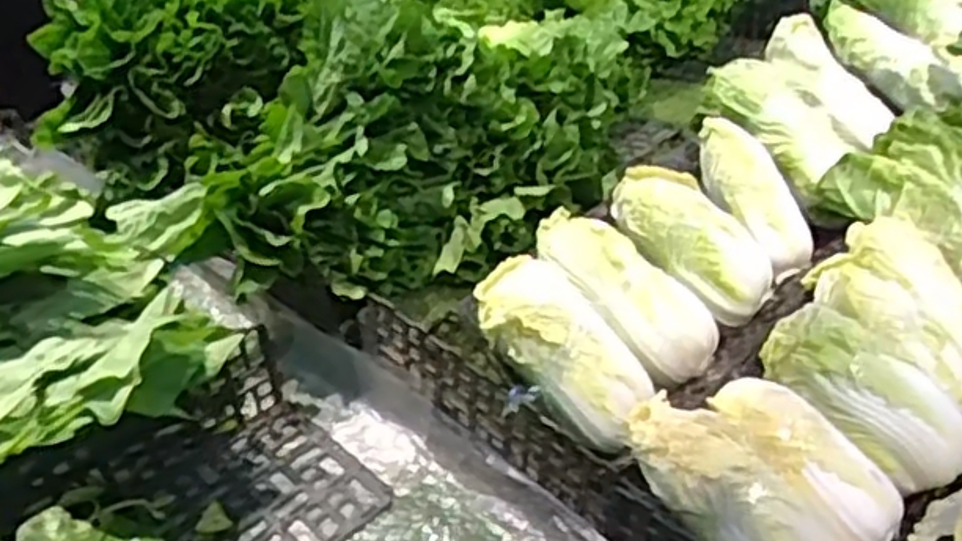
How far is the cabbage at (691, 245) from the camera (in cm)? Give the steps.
Opposite edges: (624, 172), (760, 309)
Actual size ≈ 19.9 cm
Size in the image = √((760 - 624)² + (309 - 172)²) = 193 px
Focal length ≈ 950 px
Distance = focal length × actual size / size in the image = 950 × 19.9 / 193 = 98.0 cm
